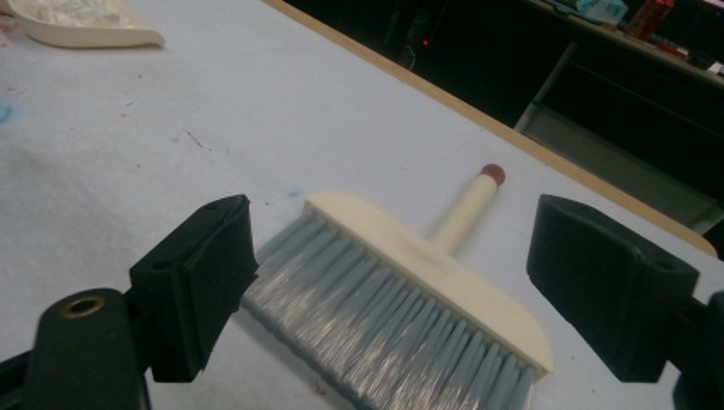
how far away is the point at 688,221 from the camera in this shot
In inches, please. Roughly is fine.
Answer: 55 inches
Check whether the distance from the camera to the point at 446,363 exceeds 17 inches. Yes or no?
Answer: No
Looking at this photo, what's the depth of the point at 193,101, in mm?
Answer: 306 millimetres
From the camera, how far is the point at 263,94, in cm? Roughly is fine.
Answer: 35 centimetres
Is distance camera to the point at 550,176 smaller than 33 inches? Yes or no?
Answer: Yes
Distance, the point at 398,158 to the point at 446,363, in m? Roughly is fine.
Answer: 0.19 metres
